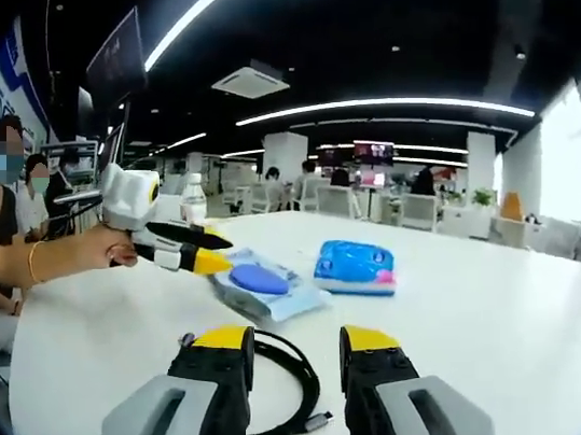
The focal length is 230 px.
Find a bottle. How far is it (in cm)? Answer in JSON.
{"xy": [193, 200], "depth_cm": 44.1}
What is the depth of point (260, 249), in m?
0.552
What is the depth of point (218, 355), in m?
0.077
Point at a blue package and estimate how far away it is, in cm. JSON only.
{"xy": [349, 268], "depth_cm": 33.6}
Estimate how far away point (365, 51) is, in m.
2.280
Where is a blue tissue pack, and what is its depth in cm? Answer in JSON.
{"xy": [275, 306], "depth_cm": 24.8}
